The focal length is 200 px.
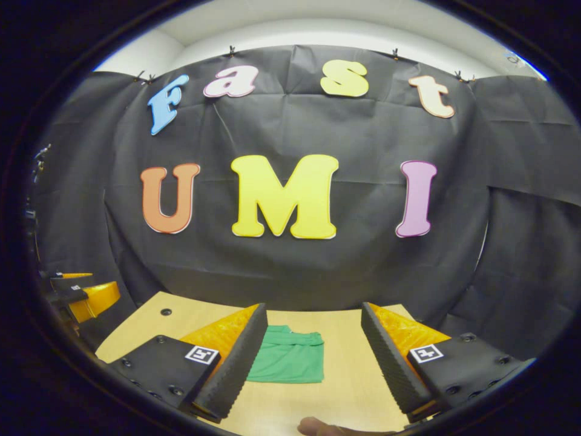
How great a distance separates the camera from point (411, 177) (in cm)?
57.4

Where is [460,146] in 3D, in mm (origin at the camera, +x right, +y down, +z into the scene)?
(708, -364, 526)

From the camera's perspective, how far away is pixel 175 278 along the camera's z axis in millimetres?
688

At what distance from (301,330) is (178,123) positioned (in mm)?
1050

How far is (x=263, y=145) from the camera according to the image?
630mm

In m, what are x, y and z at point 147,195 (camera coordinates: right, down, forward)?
(-0.613, -0.110, 0.652)

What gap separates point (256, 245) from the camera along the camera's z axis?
2.139ft

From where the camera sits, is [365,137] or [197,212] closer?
[365,137]

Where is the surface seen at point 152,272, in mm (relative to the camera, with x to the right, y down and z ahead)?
(-652, 274, 689)

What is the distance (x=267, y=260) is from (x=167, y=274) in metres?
0.474

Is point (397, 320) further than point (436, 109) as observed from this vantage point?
No

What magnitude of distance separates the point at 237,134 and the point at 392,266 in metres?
0.801

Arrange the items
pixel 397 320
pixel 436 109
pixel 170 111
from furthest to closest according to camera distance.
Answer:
1. pixel 170 111
2. pixel 436 109
3. pixel 397 320

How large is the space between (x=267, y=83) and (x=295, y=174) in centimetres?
48.8

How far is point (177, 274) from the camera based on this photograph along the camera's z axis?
682mm

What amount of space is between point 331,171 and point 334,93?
38.7 cm

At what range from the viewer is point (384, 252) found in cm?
61.8

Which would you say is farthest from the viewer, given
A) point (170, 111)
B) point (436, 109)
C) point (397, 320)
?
point (170, 111)

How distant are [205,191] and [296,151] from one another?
1.187ft

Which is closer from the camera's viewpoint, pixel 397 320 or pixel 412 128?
pixel 397 320

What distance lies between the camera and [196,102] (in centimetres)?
62.0

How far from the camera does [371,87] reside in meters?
0.577

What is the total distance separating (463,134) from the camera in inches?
20.18
